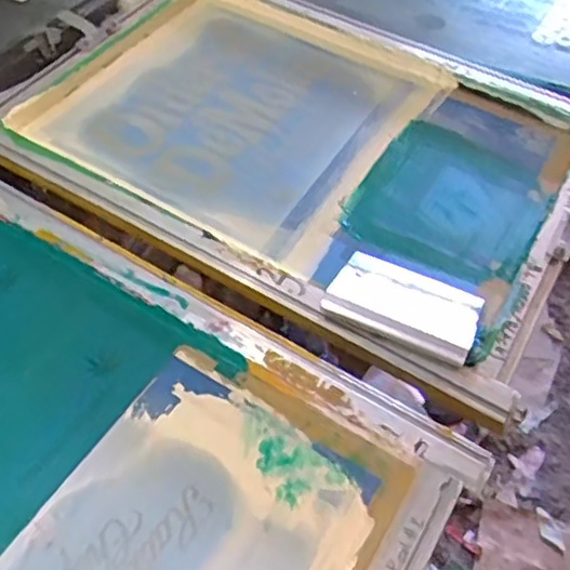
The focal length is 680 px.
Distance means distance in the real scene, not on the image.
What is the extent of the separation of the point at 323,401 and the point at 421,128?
1.569ft

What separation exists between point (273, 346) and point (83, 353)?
0.647ft

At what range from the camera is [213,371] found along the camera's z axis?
2.267 ft

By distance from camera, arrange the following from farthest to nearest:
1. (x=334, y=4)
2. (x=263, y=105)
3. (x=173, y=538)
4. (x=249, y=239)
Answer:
(x=334, y=4)
(x=263, y=105)
(x=249, y=239)
(x=173, y=538)

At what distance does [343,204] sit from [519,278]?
232mm

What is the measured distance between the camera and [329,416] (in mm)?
656

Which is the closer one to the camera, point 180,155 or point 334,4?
point 180,155

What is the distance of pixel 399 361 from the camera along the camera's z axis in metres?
0.714

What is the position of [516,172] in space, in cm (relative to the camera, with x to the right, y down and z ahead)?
(31.2, -15.2, 91.5)

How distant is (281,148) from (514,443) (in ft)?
3.497

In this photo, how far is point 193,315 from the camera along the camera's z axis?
0.705m

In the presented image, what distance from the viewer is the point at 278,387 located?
0.677 m

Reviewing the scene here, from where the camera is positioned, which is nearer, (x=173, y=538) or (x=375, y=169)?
(x=173, y=538)

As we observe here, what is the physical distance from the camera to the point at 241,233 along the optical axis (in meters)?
0.847

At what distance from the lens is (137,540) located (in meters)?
0.594

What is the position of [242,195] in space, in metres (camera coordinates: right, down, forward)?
(-0.056, -0.119, 0.891)

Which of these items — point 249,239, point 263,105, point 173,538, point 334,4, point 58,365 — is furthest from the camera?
point 334,4

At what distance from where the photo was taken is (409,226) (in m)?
0.853

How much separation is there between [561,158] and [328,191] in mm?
331

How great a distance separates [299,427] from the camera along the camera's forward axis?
67.7cm

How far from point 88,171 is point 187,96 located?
0.218 metres

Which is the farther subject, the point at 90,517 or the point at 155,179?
the point at 155,179

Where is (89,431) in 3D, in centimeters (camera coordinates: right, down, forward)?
(-19.5, 14.5, 68.4)
